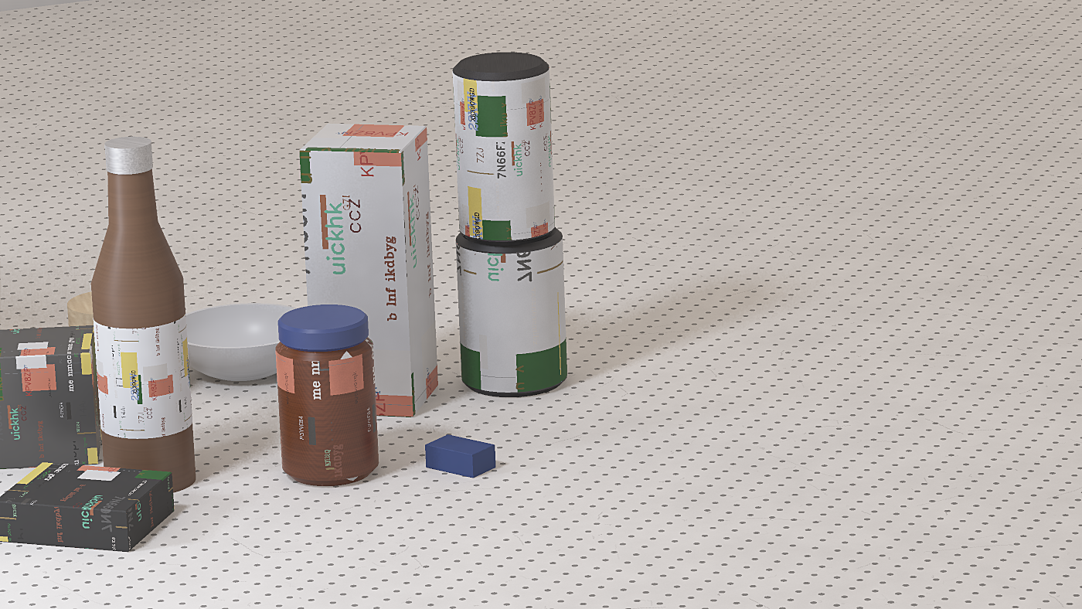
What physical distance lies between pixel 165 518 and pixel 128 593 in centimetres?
12.8

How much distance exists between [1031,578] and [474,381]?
516 millimetres

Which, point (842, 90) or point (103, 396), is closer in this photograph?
point (103, 396)

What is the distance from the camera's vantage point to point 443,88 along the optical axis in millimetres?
3725

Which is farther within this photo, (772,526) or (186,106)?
(186,106)

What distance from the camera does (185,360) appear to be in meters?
2.717

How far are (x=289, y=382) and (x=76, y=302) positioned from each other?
9.24 inches

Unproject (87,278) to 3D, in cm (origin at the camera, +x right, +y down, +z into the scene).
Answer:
(-34.7, -2.0, 320.0)

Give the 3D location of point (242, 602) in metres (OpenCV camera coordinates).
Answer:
(-0.181, 0.181, 2.535)

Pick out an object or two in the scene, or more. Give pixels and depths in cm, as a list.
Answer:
- box (86, 506): 262.7 cm
- jar (326, 395): 270.5 cm

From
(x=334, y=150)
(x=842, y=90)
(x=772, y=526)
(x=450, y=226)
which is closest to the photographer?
(x=772, y=526)

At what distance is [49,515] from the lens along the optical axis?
2.634 metres

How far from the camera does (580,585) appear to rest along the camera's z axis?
100.11 inches

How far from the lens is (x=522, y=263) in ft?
9.381

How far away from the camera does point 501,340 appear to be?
2.875 meters

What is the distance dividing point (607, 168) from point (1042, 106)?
0.407m

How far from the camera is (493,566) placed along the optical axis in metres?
2.578

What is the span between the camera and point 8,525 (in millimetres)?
2645
